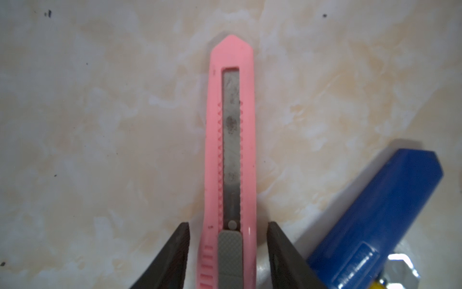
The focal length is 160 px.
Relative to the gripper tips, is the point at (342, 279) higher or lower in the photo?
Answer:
In the photo, the point at (342, 279) appears lower than the gripper tips.
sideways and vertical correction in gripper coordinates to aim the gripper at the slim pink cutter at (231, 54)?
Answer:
Go 0.1 inches right and 3.4 inches up.
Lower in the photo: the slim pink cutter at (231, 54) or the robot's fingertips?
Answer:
The robot's fingertips are lower in the photo.
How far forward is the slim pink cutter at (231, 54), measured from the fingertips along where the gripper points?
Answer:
1.5 inches ahead.
